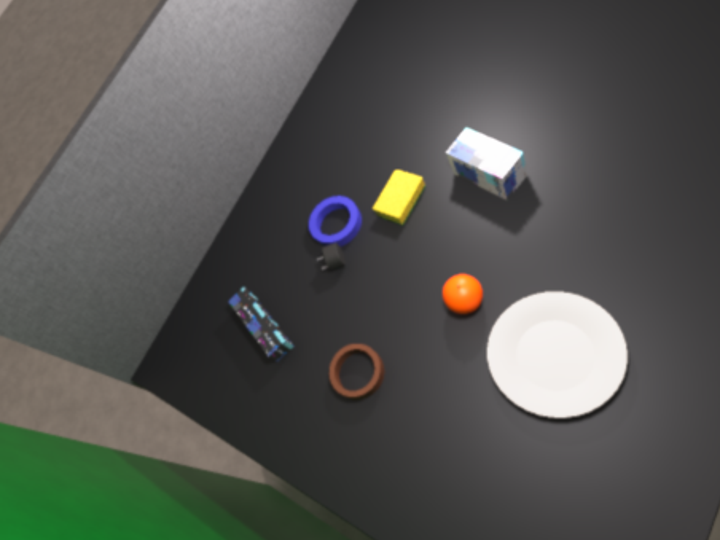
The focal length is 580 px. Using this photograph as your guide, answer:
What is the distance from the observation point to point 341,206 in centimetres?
120.4

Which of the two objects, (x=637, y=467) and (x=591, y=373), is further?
(x=591, y=373)

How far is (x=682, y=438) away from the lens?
0.841 m

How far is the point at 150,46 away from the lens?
3.347 feet

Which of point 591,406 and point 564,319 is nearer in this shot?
point 591,406

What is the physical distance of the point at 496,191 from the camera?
1.091 m

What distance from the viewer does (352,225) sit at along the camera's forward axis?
1157 mm

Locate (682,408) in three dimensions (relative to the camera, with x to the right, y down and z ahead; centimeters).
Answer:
(45.6, 19.6, 85.7)

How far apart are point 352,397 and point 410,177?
43.8cm

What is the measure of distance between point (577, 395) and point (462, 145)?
0.478m

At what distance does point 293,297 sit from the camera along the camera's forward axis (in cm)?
116.3

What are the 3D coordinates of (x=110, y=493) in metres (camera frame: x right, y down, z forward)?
(-0.430, 0.385, 0.976)

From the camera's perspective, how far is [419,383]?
1.001 m

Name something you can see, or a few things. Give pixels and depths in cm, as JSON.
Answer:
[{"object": "sponge", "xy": [399, 196], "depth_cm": 113.6}, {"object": "box", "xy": [260, 324], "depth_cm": 111.9}, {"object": "plate", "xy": [556, 354], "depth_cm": 94.2}]

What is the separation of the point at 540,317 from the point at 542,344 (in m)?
0.045

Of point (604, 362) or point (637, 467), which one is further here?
point (604, 362)

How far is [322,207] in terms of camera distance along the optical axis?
1202mm

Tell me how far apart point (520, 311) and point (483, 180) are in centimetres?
25.9
